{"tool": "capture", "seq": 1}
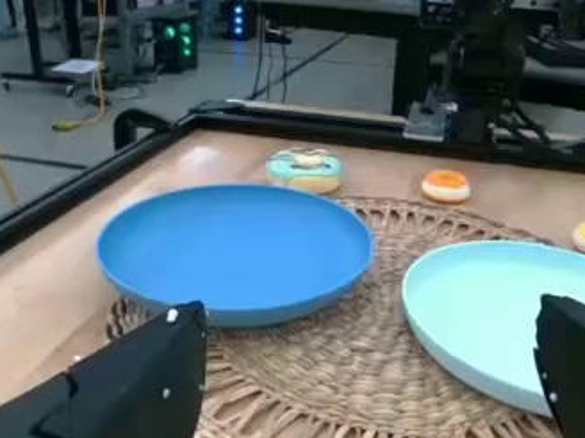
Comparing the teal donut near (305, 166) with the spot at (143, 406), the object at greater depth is the teal donut near (305, 166).
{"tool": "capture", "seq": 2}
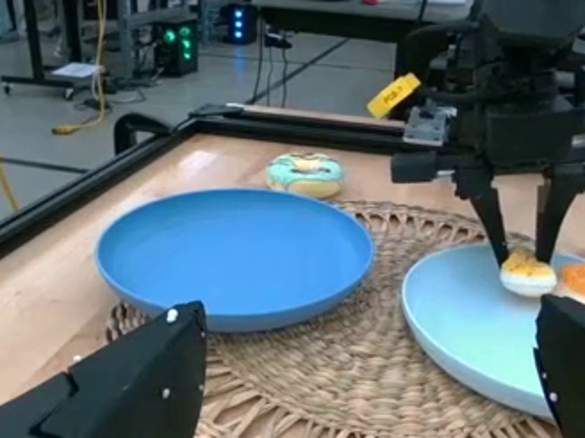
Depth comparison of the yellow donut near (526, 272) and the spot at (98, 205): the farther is the spot at (98, 205).
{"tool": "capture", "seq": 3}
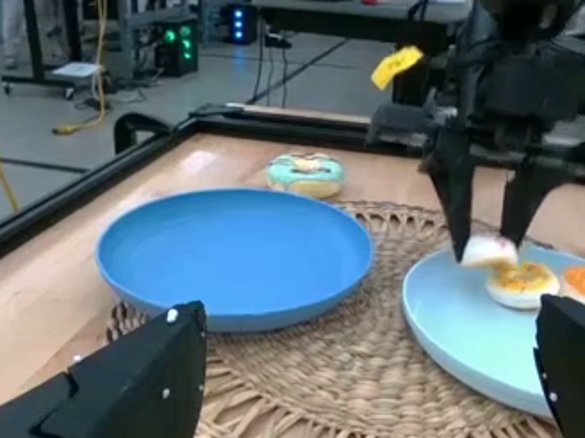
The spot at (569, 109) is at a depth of 343 mm.
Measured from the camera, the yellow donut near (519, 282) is 395 mm away.
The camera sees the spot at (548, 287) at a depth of 387 mm.
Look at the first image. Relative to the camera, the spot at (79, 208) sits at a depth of 534 mm.
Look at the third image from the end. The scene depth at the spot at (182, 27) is 4246 mm.
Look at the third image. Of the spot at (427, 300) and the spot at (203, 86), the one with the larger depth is the spot at (203, 86).
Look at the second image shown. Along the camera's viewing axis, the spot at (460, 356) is 344 mm out.
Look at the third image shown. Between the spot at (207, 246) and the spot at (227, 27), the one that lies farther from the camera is the spot at (227, 27).
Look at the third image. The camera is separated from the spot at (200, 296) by 397 mm.
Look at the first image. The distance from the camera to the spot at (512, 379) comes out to 326 mm.
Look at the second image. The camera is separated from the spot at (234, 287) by 411 mm.
